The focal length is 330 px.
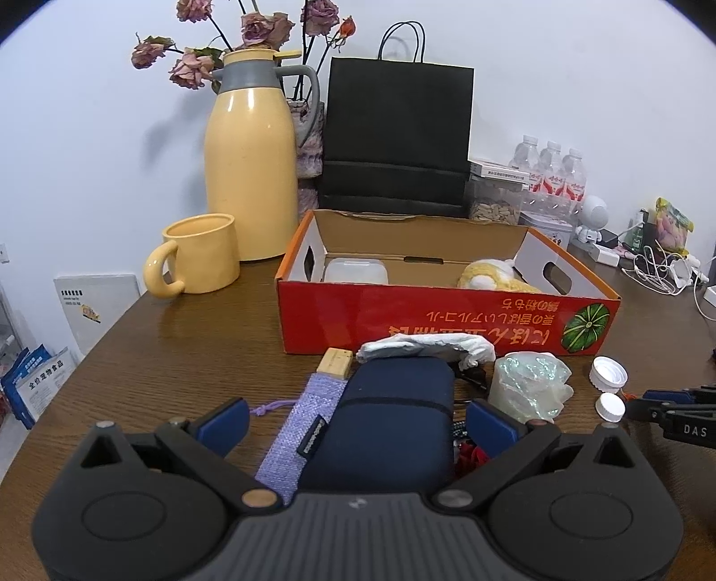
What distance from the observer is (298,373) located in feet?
0.878

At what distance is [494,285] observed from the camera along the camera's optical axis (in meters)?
0.301

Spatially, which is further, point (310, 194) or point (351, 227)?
point (310, 194)

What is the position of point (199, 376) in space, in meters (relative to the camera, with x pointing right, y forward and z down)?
(-0.134, 0.257, 0.045)

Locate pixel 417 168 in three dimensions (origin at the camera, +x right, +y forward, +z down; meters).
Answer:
(0.104, 0.537, -0.273)

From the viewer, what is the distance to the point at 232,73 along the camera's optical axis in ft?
1.097

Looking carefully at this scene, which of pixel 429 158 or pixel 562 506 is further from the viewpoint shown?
pixel 429 158

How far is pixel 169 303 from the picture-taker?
356mm

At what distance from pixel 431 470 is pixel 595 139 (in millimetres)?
845

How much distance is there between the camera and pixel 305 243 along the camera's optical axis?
1.166ft

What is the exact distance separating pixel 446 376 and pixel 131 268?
91.6 centimetres

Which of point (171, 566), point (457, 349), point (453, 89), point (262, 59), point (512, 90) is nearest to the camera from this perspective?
point (171, 566)

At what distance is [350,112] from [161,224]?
54.0 centimetres

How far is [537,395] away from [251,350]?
9.27 inches

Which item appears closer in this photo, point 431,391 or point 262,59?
point 431,391

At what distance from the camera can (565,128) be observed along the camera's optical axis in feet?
1.805

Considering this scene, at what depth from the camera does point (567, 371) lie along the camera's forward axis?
7.73 inches

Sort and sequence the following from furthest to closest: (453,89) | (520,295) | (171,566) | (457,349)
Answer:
(453,89) > (520,295) > (457,349) > (171,566)

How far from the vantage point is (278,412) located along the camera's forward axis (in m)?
0.231

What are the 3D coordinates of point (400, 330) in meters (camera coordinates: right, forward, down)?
(0.034, 0.270, 0.007)

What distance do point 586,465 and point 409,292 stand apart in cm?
19.6

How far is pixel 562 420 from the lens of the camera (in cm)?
22.3

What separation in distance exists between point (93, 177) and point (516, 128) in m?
1.065
